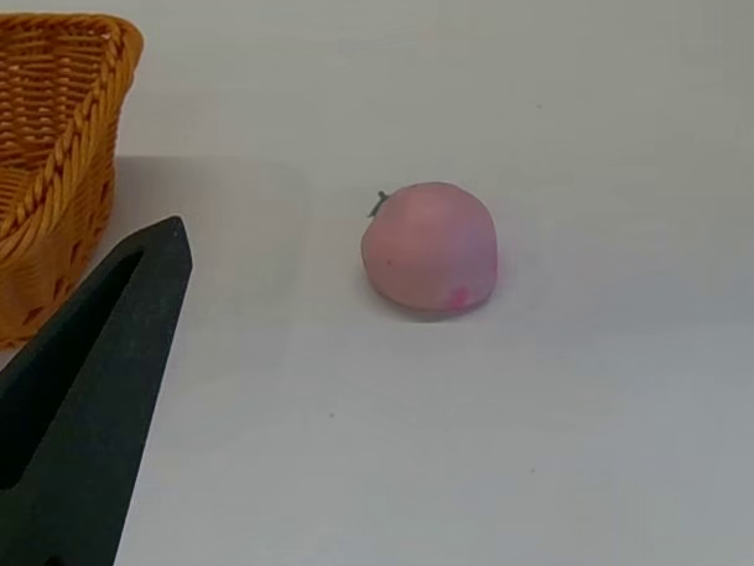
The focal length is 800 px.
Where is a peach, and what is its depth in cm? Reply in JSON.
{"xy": [430, 248], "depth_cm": 32.9}
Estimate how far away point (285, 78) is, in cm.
50.1
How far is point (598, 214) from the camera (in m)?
0.396
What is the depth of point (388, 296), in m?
0.350
